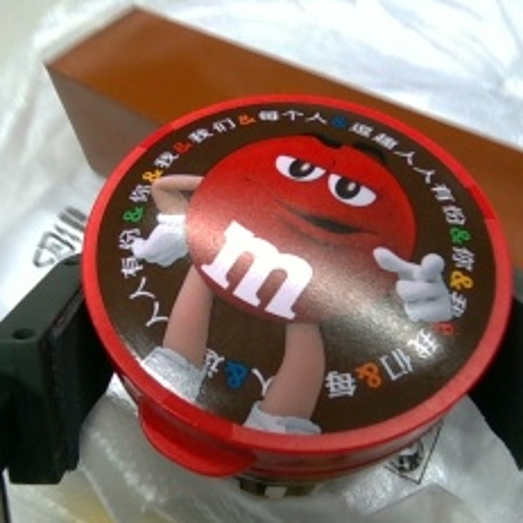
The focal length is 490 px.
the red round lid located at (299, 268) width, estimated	7 centimetres
